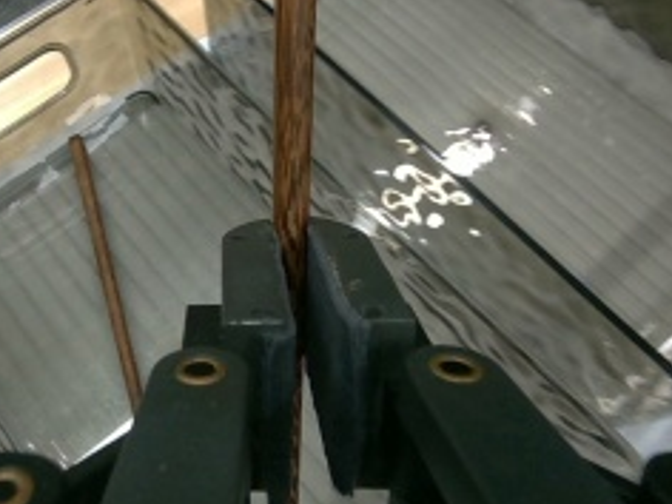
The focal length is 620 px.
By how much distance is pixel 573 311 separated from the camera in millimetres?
216

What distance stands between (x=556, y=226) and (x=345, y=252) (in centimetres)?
23.1

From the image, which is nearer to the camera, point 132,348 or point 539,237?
point 132,348

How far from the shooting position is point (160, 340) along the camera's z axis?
259 mm

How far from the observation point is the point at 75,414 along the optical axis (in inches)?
9.59

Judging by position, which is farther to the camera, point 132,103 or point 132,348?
point 132,103

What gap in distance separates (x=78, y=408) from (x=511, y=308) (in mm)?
177

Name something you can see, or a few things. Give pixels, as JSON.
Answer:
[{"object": "chopstick", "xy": [294, 101]}]

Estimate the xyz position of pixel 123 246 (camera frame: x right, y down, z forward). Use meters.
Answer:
(-0.097, -0.002, 0.273)

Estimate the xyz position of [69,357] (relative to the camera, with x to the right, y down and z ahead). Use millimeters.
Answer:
(-114, 45, 252)

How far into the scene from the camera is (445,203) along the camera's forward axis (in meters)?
0.233

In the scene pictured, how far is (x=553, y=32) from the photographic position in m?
0.346

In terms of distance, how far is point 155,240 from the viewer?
276 mm

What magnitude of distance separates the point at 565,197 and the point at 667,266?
51mm

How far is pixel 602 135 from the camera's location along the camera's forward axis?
32.4 cm

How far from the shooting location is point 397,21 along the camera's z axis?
0.342 m

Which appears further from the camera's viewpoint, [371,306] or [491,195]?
[491,195]

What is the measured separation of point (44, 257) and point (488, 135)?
0.727ft
